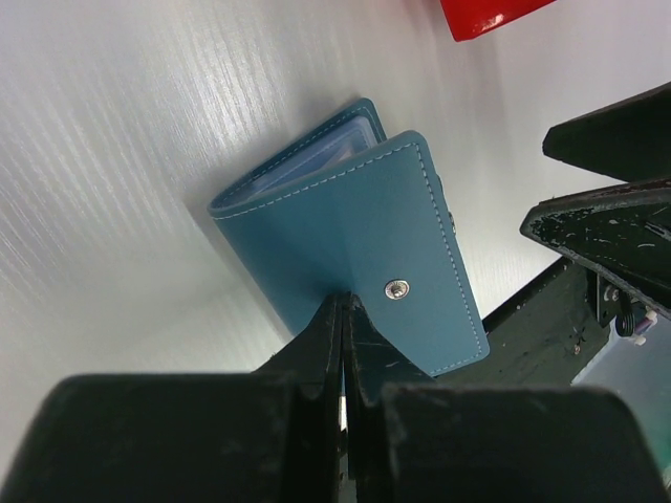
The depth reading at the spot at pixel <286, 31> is 14.6 centimeters.
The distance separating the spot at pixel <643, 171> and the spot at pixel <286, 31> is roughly 15.4 centimeters.
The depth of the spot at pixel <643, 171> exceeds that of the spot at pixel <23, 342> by 4.3 centimeters.
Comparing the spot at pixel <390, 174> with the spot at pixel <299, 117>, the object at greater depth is the spot at pixel <299, 117>.
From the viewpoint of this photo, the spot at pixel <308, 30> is 15.0 centimeters away.
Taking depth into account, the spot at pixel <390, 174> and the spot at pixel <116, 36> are 9.1 centimeters apart.
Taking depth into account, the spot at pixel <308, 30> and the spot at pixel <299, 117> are 3.1 centimeters apart.
